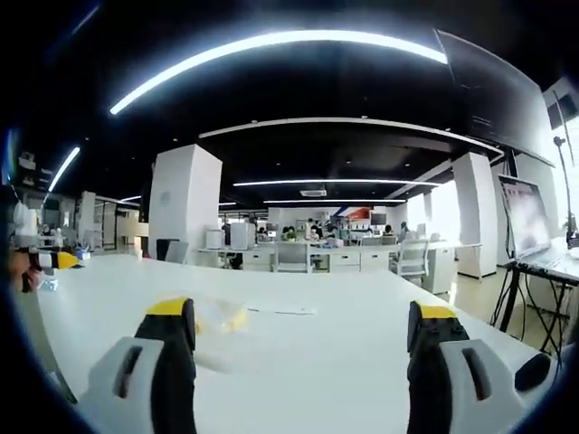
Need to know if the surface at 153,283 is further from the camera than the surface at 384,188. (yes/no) no
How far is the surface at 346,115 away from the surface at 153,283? 3.07 m
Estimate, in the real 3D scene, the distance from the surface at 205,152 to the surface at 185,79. 1.74 m
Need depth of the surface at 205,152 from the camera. 3.20 m
